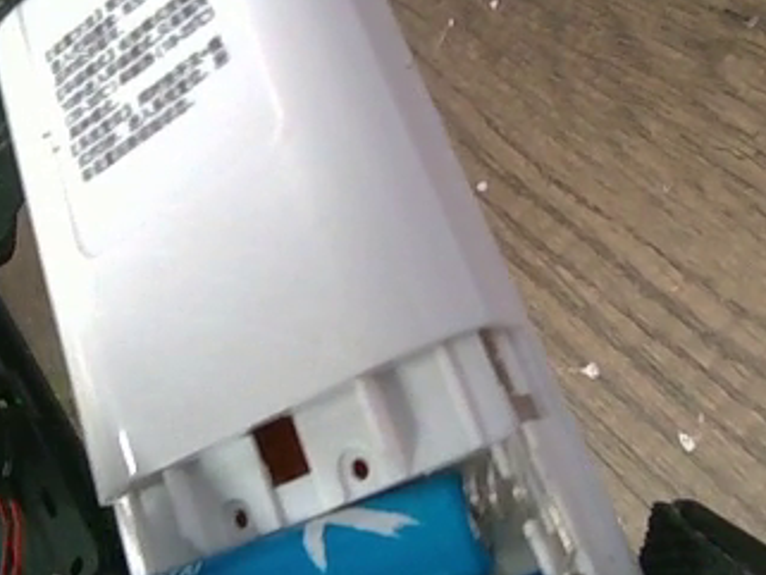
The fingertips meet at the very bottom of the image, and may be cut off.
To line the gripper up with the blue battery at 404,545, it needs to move 0.4 in right.
